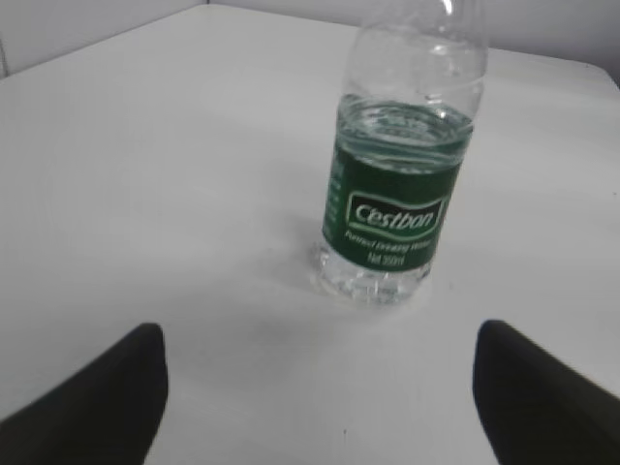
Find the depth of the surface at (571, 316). 0.246m.
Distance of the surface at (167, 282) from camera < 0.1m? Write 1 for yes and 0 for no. 0
